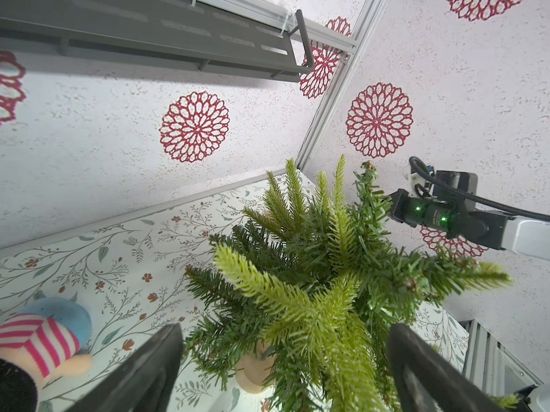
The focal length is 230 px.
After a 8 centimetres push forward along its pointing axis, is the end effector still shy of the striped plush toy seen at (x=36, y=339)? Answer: yes
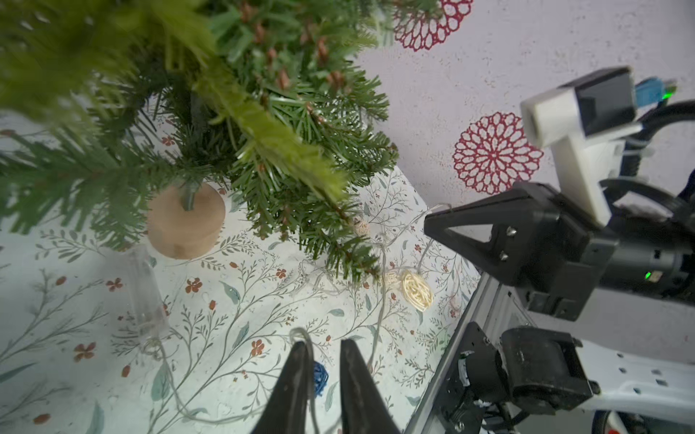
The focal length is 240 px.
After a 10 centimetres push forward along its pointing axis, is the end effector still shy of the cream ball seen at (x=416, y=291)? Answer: yes
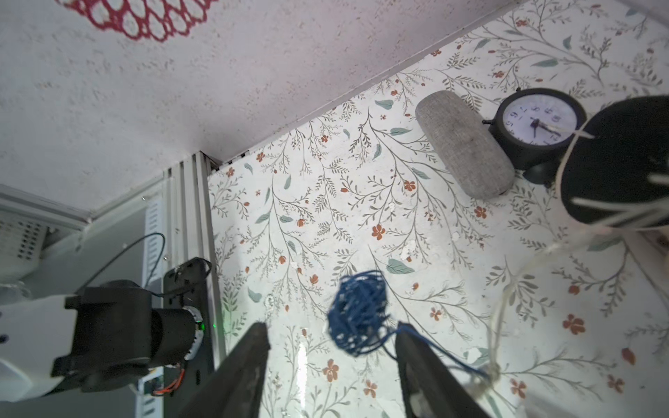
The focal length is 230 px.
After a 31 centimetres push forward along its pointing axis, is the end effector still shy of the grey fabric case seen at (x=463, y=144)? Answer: no
